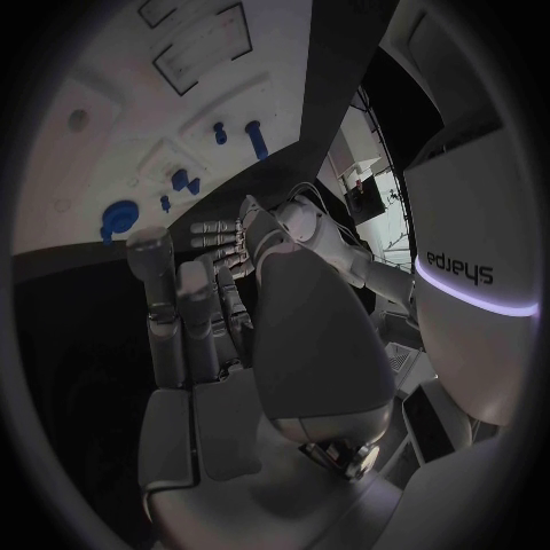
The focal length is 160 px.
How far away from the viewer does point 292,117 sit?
0.625 feet

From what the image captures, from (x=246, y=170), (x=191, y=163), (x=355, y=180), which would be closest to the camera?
(x=191, y=163)

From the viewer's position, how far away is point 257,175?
13.35 inches

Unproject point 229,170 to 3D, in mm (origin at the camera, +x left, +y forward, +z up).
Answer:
(76, 257, 153)

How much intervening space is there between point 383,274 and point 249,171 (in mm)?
472

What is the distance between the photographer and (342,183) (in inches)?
61.05

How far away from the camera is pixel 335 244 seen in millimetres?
461

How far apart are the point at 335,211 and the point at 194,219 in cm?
146.5

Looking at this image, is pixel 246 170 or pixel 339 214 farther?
pixel 339 214

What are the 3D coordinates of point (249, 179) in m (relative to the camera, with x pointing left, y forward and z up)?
(0.051, 0.337, 0.178)

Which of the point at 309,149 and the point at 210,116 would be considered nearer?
the point at 210,116

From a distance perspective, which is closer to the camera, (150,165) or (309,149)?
(150,165)

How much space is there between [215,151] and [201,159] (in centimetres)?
2.4

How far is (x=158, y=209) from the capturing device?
9.25 inches

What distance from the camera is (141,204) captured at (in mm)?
190

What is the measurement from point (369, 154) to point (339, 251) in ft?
4.751

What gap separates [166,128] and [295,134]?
21.4cm

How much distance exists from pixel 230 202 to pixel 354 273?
0.443 metres

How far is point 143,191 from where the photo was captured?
0.170 m

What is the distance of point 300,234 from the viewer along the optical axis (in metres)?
0.422

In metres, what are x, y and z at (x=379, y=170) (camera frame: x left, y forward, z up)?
(-1.956, 2.129, 1.487)

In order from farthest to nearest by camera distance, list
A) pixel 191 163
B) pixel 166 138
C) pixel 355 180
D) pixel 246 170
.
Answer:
1. pixel 355 180
2. pixel 246 170
3. pixel 191 163
4. pixel 166 138

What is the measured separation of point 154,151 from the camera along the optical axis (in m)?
0.127
